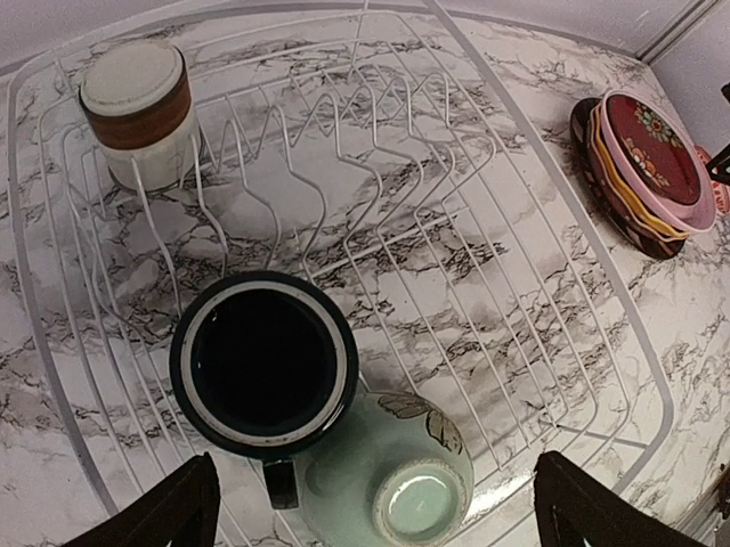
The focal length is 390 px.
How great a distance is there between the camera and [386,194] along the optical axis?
31.4 cm

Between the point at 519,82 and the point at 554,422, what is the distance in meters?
0.38

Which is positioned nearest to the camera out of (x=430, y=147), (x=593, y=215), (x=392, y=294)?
(x=392, y=294)

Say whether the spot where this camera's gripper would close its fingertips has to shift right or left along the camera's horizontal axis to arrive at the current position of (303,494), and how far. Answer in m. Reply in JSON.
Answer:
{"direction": "left", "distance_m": 0.041}

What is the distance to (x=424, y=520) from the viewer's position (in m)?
0.17

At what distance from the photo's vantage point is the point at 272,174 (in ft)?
0.96

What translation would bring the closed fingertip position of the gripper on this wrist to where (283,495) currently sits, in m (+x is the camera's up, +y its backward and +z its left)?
(-0.051, -0.072, 0.044)

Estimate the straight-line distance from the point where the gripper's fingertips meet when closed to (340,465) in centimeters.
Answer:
10.9

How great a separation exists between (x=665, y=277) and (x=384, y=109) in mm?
391

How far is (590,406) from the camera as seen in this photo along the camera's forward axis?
311mm

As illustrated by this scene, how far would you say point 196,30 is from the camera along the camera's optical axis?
12.49 inches

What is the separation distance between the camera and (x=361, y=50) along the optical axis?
35.4cm

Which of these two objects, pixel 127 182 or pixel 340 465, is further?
pixel 127 182

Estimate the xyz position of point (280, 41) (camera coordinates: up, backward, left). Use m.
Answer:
(0.246, -0.334, 0.094)

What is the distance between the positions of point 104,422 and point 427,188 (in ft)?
1.04

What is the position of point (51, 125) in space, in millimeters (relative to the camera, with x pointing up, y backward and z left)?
(147, -255, 302)

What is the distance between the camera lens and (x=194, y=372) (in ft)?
0.47

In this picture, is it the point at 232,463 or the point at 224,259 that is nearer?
the point at 232,463

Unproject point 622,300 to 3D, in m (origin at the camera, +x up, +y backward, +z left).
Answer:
(-0.020, -0.353, -0.268)

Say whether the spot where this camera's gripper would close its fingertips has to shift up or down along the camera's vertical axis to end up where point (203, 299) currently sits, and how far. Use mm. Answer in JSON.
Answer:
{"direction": "up", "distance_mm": 46}

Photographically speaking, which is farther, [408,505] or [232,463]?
[232,463]

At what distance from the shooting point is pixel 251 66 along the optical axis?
0.32 metres

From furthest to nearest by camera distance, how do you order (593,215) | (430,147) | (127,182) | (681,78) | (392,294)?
(681,78) > (593,215) > (430,147) > (392,294) > (127,182)

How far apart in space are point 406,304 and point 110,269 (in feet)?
0.76

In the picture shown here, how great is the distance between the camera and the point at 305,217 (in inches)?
11.49

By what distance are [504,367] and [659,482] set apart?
10.59 inches

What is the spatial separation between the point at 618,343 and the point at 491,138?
0.818 feet
